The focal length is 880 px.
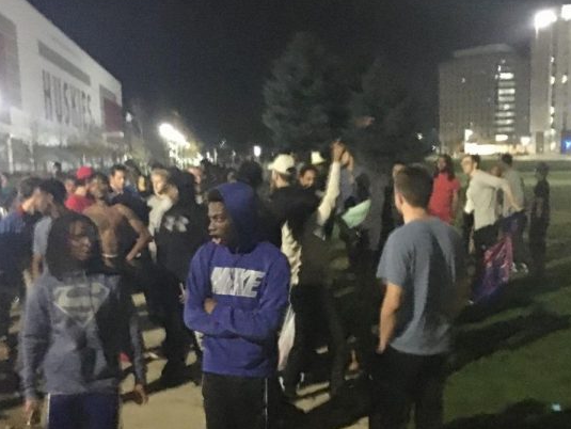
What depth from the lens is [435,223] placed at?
16.1ft

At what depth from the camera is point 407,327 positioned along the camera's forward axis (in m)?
4.86

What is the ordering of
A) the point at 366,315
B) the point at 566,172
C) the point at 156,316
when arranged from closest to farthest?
the point at 156,316
the point at 366,315
the point at 566,172

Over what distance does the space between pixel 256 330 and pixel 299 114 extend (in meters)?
53.6

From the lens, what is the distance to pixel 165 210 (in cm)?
843

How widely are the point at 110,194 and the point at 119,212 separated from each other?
2074mm

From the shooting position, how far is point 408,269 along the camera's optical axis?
478 cm

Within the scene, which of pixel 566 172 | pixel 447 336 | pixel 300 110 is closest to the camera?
pixel 447 336

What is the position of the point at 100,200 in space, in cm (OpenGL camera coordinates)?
(-199, 15, -943)

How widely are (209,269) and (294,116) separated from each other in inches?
2107

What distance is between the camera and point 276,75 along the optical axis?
5748 cm

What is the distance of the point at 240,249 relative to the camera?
4213 millimetres

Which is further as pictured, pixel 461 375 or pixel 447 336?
pixel 461 375

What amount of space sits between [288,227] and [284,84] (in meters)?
50.6

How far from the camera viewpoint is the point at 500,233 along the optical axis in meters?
12.1

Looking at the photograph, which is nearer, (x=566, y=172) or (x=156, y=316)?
(x=156, y=316)

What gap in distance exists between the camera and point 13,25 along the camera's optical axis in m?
70.0

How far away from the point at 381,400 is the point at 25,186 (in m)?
5.32

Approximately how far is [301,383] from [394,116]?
176 feet

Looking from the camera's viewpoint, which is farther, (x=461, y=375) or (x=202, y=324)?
(x=461, y=375)

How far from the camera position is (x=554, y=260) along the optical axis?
55.3ft

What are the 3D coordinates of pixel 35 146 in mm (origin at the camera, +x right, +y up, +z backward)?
(-18105, 4900, -63570)

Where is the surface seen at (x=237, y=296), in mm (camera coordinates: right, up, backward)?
(-232, -394, -4204)
